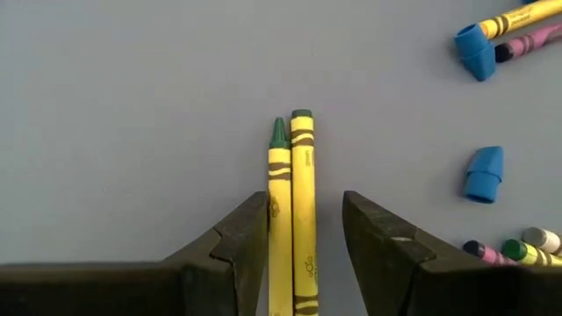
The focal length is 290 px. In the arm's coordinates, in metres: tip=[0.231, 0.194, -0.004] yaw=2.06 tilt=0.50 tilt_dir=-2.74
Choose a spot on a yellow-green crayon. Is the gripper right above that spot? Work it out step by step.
Yellow-green crayon: at (279, 145)
Spot straight below the gripper: (307, 204)
Error right in the image ≈ -0.011 m
Error up in the image ≈ 0.023 m
Image right, in the arm's axes = (cos(yaw), sin(yaw)) = (cos(2.06), sin(2.06)) = (-0.470, 0.883)
Image up, in the arm's axes = (-sin(yaw), cos(yaw)) = (-0.883, -0.470)
Move = error right × image right + error up × image up = -0.011 × (-0.470, 0.883) + 0.023 × (-0.883, -0.470) = (-0.015, -0.021) m
Target = tip + move = (0.231, 0.194) + (-0.015, -0.021) = (0.216, 0.173) m
Length of the move = √((-0.015)² + (-0.021)²) = 0.026 m
Lined up (within 0.02 m)? 0.026 ≥ 0.02, so no
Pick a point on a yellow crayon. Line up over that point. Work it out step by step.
Yellow crayon: at (301, 122)
Spot straight below the gripper: (307, 204)
Error right in the image ≈ -0.002 m
Error up in the image ≈ 0.032 m
Image right, in the arm's axes = (cos(yaw), sin(yaw)) = (cos(2.06), sin(2.06)) = (-0.470, 0.883)
Image up, in the arm's axes = (-sin(yaw), cos(yaw)) = (-0.883, -0.470)
Move = error right × image right + error up × image up = -0.002 × (-0.470, 0.883) + 0.032 × (-0.883, -0.470) = (-0.027, -0.017) m
Target = tip + move = (0.231, 0.194) + (-0.027, -0.017) = (0.204, 0.177) m
Length of the move = √((-0.027)² + (-0.017)²) = 0.032 m
Lined up already (within 0.02 m)? 0.032 ≥ 0.02, so no
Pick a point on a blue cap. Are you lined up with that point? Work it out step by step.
Blue cap: at (485, 172)
Spot straight below the gripper: (307, 204)
Error right in the image ≈ 0.073 m
Error up in the image ≈ 0.013 m
Image right, in the arm's axes = (cos(yaw), sin(yaw)) = (cos(2.06), sin(2.06)) = (-0.470, 0.883)
Image up, in the arm's axes = (-sin(yaw), cos(yaw)) = (-0.883, -0.470)
Move = error right × image right + error up × image up = 0.073 × (-0.470, 0.883) + 0.013 × (-0.883, -0.470) = (-0.046, 0.058) m
Target = tip + move = (0.231, 0.194) + (-0.046, 0.058) = (0.185, 0.252) m
Length of the move = √((-0.046)² + 0.058²) = 0.074 m
Lined up (within 0.02 m)? 0.074 ≥ 0.02, so no
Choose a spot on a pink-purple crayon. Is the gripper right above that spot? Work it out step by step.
Pink-purple crayon: at (528, 43)
Spot straight below the gripper: (307, 204)
Error right in the image ≈ 0.099 m
Error up in the image ≈ 0.071 m
Image right, in the arm's axes = (cos(yaw), sin(yaw)) = (cos(2.06), sin(2.06)) = (-0.470, 0.883)
Image up, in the arm's axes = (-sin(yaw), cos(yaw)) = (-0.883, -0.470)
Move = error right × image right + error up × image up = 0.099 × (-0.470, 0.883) + 0.071 × (-0.883, -0.470) = (-0.109, 0.054) m
Target = tip + move = (0.231, 0.194) + (-0.109, 0.054) = (0.122, 0.248) m
Length of the move = √((-0.109)² + 0.054²) = 0.122 m
Lined up (within 0.02 m)? 0.122 ≥ 0.02, so no
